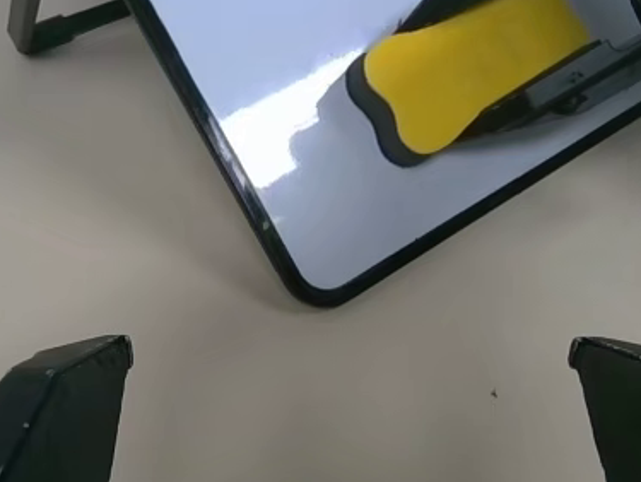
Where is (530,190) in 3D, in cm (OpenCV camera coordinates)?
(6.3, -1.5, 20.6)

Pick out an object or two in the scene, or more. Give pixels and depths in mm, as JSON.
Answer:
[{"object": "eraser", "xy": [481, 60], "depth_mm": 192}]

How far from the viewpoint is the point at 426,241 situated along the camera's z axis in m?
0.186

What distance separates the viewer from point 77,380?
0.255 ft

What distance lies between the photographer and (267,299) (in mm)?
180

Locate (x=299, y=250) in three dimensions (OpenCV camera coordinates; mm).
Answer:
(-5, 3, 173)

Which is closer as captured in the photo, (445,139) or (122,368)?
(122,368)

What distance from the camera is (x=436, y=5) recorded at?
0.188m

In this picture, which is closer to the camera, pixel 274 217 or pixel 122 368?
pixel 122 368

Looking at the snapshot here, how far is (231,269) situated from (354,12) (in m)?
0.078

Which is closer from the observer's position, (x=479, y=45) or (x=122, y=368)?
(x=122, y=368)

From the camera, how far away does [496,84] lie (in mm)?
192

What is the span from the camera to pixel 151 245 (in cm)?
19.0

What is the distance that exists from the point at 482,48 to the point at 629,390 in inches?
5.02

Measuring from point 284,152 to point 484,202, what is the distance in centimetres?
6.0

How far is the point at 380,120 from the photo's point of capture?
0.185m

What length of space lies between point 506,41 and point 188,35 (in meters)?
0.088

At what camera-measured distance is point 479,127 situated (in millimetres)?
192
